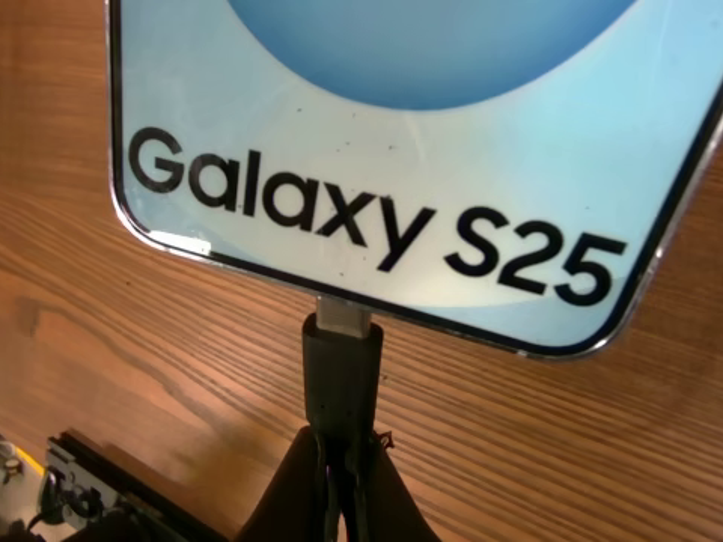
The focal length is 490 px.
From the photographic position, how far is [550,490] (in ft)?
0.966

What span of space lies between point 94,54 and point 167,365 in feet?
0.971

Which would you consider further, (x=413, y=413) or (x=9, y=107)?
(x=9, y=107)

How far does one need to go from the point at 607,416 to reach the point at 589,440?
18 mm

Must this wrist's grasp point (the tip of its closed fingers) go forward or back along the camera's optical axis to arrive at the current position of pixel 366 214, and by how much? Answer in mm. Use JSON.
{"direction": "back", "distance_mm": 36}

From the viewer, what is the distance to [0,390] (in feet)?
1.792

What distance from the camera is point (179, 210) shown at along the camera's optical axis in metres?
0.064

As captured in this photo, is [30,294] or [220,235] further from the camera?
[30,294]

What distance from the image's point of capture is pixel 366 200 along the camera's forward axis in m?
0.058

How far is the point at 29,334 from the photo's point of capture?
0.513 metres

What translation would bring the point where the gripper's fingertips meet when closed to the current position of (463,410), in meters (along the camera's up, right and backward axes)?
(-0.054, 0.069, -0.219)

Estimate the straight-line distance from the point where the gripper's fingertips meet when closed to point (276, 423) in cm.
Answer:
30.1

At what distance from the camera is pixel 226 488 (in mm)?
405

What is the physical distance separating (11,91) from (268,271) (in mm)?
597

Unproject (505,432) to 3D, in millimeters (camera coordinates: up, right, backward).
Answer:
(-99, 88, -303)

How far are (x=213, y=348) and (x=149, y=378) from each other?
0.280 ft

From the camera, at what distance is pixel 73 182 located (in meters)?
0.463

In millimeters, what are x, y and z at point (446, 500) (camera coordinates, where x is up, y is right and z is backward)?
(-151, 55, -322)

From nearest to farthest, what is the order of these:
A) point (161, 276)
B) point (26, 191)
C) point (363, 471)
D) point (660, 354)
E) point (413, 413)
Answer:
point (363, 471)
point (660, 354)
point (413, 413)
point (161, 276)
point (26, 191)

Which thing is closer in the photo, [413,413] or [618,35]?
[618,35]

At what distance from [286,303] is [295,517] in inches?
12.14

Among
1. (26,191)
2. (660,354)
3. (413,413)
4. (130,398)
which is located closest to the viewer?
(660,354)

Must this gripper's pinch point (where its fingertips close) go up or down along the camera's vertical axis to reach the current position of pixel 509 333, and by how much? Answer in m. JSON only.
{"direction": "up", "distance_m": 0.027}

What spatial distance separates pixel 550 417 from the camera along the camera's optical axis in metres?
0.292

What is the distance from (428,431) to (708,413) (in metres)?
0.154

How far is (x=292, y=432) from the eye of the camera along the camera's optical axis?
372 mm

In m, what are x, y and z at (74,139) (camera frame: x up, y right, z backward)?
(0.128, -0.279, -0.459)
